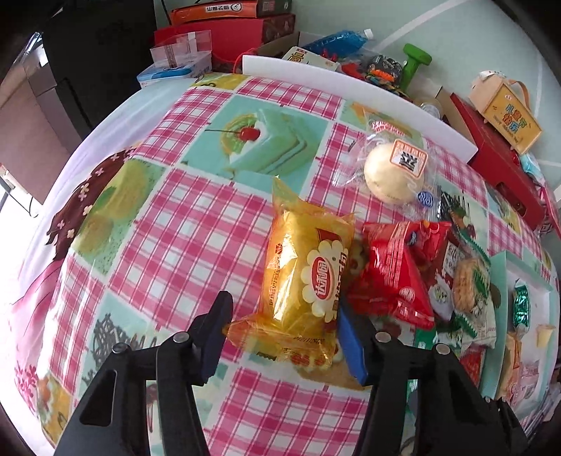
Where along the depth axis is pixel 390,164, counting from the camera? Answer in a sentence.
The distance between the lens and pixel 390,164 is 5.8 in.
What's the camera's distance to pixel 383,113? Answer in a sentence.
Pixel 383,113 has a depth from the camera of 9.8 in.
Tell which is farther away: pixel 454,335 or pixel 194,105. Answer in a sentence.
Of pixel 454,335 and pixel 194,105, the camera is farther from pixel 194,105.
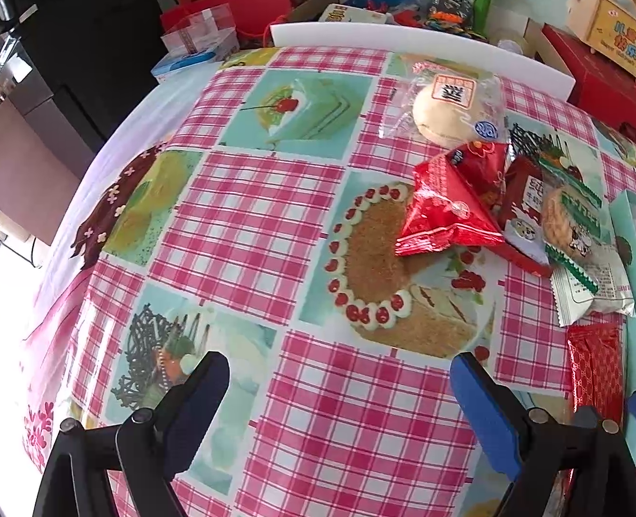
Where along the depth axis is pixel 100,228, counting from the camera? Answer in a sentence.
The distance between the lens and pixel 100,228 is 9.1 in.
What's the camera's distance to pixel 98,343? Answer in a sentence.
Pixel 98,343 has a depth from the camera of 7.2 in.
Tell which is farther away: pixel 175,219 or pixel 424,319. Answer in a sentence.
Of pixel 175,219 and pixel 424,319, the camera is farther from pixel 175,219.
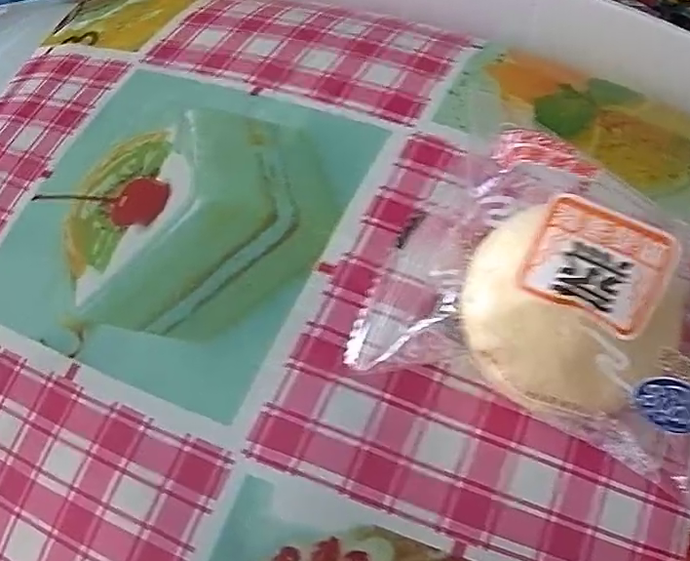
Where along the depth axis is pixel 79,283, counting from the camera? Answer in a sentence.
The distance between the lens and pixel 79,283 is 7.3 in.
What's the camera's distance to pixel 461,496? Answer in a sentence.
Pixel 461,496 has a depth from the camera of 5.7 in.
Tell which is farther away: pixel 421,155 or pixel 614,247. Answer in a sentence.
Of pixel 421,155 and pixel 614,247, the camera is farther from pixel 421,155.
